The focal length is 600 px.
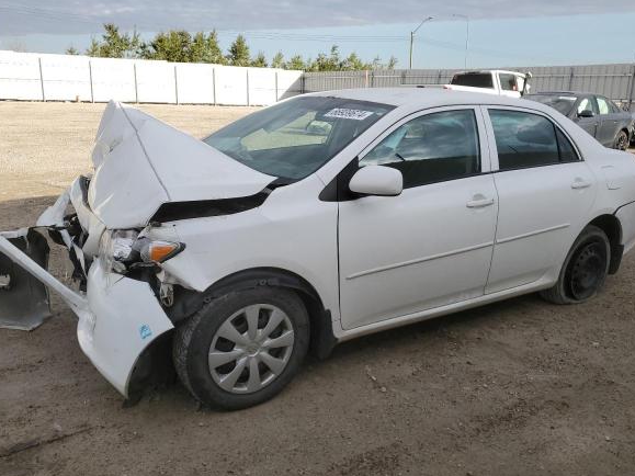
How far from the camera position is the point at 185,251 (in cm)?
281

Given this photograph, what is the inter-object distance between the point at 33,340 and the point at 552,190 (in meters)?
3.63

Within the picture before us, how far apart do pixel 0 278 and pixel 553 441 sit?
136 inches

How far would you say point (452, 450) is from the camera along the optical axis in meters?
2.93

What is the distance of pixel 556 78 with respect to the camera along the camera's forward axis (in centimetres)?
2848

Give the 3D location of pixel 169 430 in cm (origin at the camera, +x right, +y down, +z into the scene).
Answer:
(-74, 96, 297)

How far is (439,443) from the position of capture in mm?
2972

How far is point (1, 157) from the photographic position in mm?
11965

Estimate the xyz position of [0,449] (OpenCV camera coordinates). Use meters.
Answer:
(-1.49, 0.99, 2.78)

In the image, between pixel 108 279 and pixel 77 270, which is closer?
pixel 108 279

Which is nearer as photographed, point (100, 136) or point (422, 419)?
point (422, 419)

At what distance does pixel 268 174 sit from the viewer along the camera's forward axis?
11.1 ft

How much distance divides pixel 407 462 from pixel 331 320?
33.7 inches

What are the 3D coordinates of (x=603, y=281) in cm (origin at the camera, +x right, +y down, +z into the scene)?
(235, 36, 495)

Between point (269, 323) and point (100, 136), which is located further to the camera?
point (100, 136)

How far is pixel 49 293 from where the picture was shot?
4381 millimetres

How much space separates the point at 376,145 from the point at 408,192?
1.10ft

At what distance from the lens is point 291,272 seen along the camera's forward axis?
3118mm

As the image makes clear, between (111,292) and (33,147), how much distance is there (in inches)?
491

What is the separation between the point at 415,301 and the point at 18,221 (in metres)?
5.07

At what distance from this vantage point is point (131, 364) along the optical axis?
2739mm
